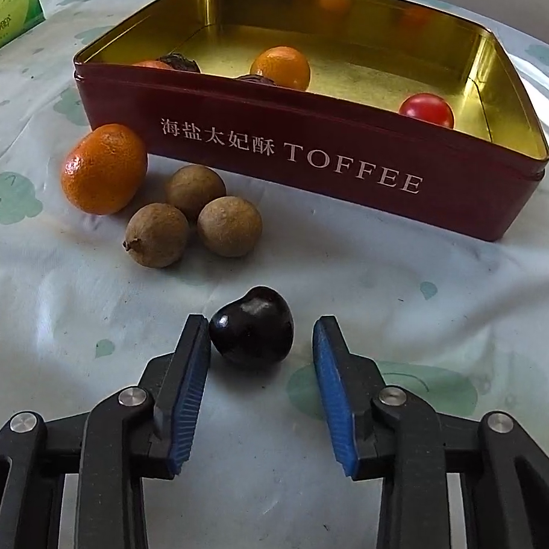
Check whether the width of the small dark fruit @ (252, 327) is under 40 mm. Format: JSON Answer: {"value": true}
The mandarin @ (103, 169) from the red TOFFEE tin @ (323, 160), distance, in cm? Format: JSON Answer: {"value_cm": 9.2}
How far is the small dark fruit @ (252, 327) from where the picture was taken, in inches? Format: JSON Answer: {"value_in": 4.3}
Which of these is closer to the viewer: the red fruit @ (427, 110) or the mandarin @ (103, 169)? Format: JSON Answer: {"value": "mandarin"}
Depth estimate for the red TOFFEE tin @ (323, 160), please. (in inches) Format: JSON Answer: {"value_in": 6.1}
